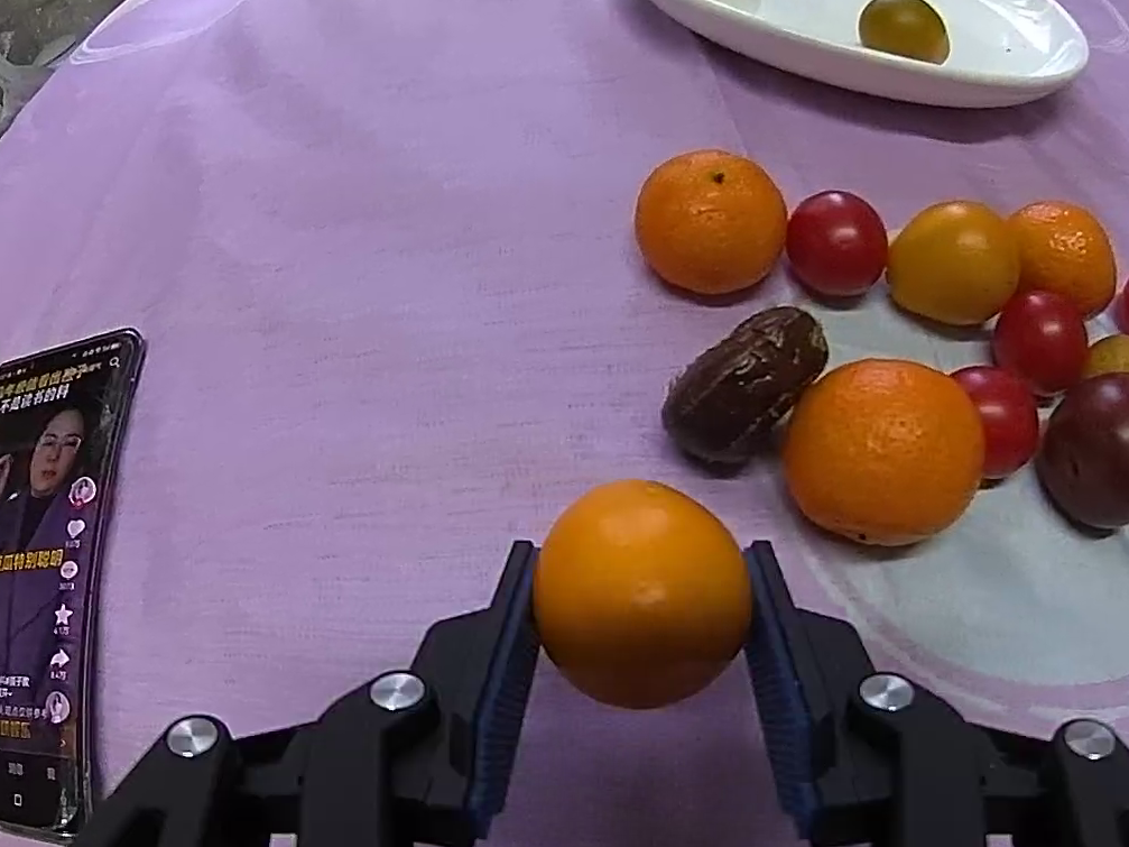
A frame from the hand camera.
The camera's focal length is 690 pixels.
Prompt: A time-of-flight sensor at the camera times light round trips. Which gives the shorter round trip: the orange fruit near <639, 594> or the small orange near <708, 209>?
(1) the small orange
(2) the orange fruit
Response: 2

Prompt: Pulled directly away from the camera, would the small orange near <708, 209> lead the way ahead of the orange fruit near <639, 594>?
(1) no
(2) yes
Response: 2

